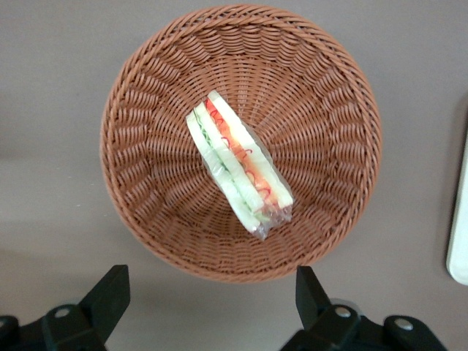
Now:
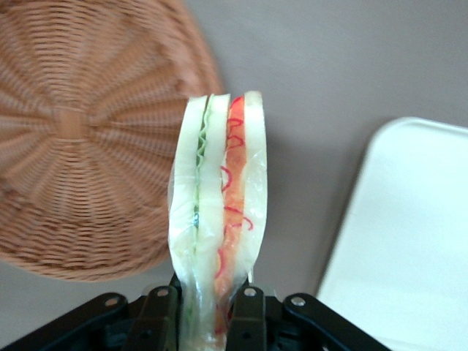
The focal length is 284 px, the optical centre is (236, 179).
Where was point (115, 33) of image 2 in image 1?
[264, 76]
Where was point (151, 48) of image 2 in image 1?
[294, 81]
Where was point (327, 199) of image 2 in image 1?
[444, 162]
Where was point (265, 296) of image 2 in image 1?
on the gripper
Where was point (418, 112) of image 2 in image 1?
out of view
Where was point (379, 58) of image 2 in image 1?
out of view
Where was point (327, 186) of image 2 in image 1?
[442, 151]
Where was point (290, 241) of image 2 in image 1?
[419, 204]
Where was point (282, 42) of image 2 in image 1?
[390, 50]
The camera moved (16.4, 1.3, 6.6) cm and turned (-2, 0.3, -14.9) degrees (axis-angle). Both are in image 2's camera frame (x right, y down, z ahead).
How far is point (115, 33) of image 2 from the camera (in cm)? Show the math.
In image 1: (264, 76)
Lens distortion: small
With the camera's turn undone = (264, 76) rotated by (2, -0.3, 14.9) degrees = (290, 75)
Shift in x = 290 - 115 = 175 px
Pixels from centre = 290 - 236 = 54 px
Depth = (focal length · move right - pixels from centre · move ahead) / shift = (284 · 16.4 - 54 · 6.6) / 175 = (4657.6 - 356.4) / 175 = 4301.2 / 175 = 24.6 cm
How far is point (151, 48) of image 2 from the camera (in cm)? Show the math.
In image 1: (294, 81)
Lens distortion: small
With the camera's turn undone = (294, 81) rotated by (2, -0.3, 14.9) degrees = (318, 88)
Shift in x = 318 - 151 = 167 px
Pixels from centre = 318 - 236 = 82 px
Depth = (focal length · move right - pixels from centre · move ahead) / shift = (284 · 16.4 - 82 · 6.6) / 167 = (4657.6 - 541.2) / 167 = 4116.4 / 167 = 24.6 cm
